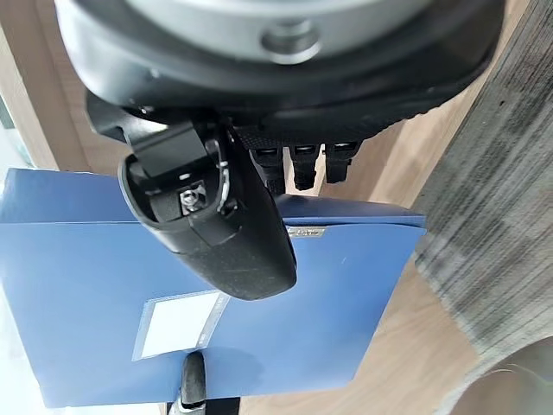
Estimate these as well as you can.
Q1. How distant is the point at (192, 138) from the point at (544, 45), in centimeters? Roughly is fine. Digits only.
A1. 76

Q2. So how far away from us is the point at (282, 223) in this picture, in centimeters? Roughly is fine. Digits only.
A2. 9

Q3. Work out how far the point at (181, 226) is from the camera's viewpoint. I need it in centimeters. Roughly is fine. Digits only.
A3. 6

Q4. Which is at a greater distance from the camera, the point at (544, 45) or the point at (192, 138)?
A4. point at (544, 45)

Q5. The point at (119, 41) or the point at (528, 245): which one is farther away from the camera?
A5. point at (528, 245)

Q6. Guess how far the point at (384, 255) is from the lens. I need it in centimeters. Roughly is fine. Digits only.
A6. 23

